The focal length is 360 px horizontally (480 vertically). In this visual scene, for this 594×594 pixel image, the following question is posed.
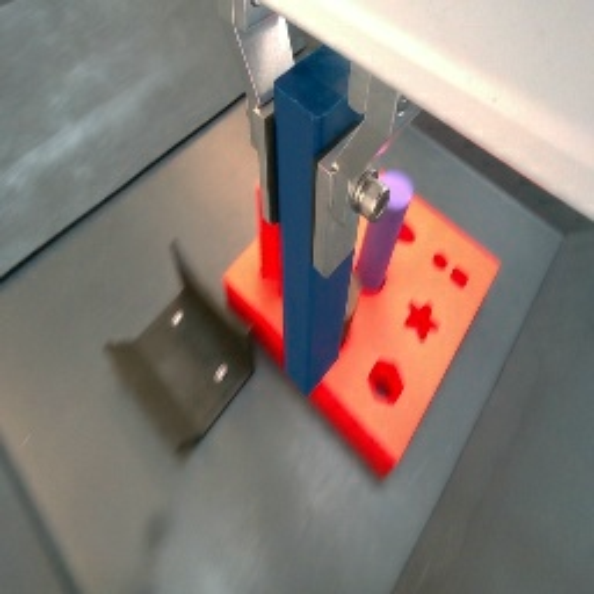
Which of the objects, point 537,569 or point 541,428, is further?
point 541,428

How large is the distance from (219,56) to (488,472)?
1.874 feet

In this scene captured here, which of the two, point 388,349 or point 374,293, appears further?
point 374,293

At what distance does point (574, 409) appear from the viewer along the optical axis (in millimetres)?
337

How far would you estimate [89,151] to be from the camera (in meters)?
0.491

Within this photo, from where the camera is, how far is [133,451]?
0.373 meters

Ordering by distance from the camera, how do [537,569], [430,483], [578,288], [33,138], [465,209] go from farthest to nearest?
[465,209] → [33,138] → [578,288] → [430,483] → [537,569]

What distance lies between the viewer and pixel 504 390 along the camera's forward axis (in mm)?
397

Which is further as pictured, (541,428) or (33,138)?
(33,138)

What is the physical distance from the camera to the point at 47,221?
468 mm

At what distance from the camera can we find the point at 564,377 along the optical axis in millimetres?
364

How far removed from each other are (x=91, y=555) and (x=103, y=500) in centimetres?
3.6

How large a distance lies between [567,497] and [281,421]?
0.256 metres

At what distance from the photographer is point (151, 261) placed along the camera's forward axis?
1.544 ft

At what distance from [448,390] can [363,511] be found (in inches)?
5.71

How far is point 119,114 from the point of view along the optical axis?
50.9 cm

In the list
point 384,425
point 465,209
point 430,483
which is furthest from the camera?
point 465,209

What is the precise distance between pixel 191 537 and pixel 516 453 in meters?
0.316

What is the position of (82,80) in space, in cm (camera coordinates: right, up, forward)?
(-28.0, 22.0, 48.3)

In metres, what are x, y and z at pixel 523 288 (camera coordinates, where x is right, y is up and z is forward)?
(0.307, 0.008, 0.473)

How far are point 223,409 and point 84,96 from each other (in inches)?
14.67

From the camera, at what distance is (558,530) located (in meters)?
0.281

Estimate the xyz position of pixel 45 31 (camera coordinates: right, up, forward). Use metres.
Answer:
(-0.314, 0.255, 0.459)
